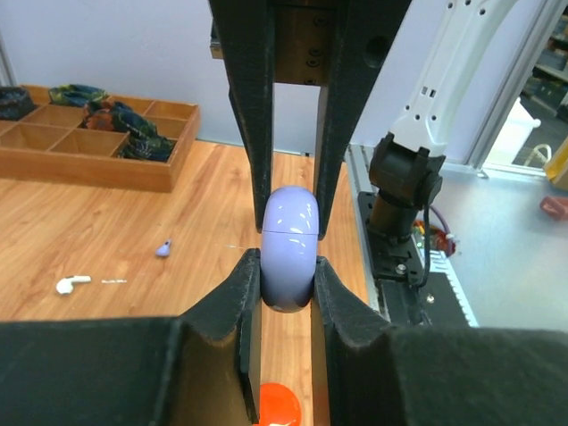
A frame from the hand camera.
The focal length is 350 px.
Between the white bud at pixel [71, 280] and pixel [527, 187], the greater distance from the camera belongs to pixel [527, 187].
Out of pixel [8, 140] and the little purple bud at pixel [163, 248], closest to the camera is the little purple bud at pixel [163, 248].
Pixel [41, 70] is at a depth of 729 millimetres.
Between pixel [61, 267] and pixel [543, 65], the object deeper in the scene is pixel [543, 65].
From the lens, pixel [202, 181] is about 581 millimetres away.
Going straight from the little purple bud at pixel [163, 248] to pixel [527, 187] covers 738 millimetres.
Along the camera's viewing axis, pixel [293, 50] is 153 millimetres out.
